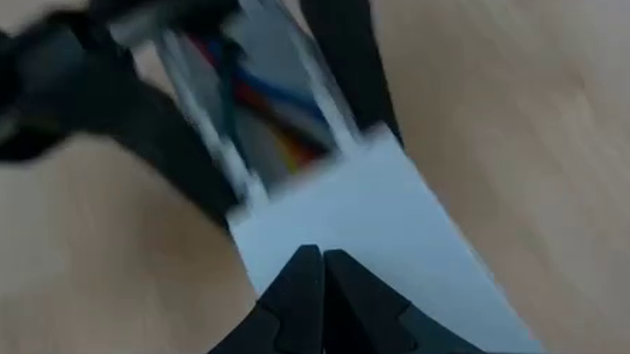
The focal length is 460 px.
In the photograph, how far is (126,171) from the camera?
0.185 meters

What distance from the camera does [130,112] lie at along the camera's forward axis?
124mm

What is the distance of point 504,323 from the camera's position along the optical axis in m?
0.098

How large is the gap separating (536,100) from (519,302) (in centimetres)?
6.5

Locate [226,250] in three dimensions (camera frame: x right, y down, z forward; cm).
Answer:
(-3.2, 2.6, 16.3)

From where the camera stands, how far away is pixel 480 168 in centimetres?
15.3

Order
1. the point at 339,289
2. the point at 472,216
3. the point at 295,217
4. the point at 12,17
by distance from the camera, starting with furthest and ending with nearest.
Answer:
1. the point at 12,17
2. the point at 472,216
3. the point at 295,217
4. the point at 339,289

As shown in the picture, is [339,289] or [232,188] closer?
[339,289]

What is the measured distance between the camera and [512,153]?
152 millimetres

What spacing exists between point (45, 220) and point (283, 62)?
5.03 inches

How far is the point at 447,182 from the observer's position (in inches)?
6.04

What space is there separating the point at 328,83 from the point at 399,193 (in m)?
0.038

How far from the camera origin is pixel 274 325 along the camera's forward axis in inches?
2.63

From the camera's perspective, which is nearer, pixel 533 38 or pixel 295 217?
pixel 295 217

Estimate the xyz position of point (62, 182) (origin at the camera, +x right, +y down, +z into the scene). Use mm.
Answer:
(-110, 2, 191)

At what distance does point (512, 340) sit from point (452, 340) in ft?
0.130

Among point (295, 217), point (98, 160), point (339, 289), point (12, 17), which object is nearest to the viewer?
point (339, 289)

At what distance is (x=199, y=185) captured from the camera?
0.130 meters

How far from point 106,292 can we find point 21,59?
0.094m

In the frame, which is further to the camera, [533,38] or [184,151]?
[533,38]

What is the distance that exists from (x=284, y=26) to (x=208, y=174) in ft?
0.165

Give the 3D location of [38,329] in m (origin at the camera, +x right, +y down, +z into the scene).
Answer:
(-0.109, 0.060, 0.169)

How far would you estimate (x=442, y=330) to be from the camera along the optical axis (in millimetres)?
67
